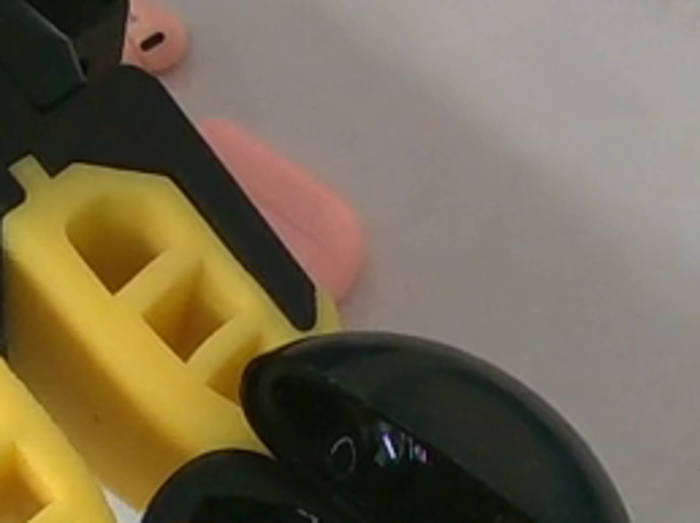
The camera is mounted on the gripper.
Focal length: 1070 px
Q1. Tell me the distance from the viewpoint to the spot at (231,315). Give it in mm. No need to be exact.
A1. 122 millimetres

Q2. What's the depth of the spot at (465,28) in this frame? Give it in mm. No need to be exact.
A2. 281 millimetres

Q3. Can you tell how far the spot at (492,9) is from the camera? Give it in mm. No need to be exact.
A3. 283 millimetres

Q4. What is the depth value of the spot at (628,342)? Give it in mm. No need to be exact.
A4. 235 millimetres

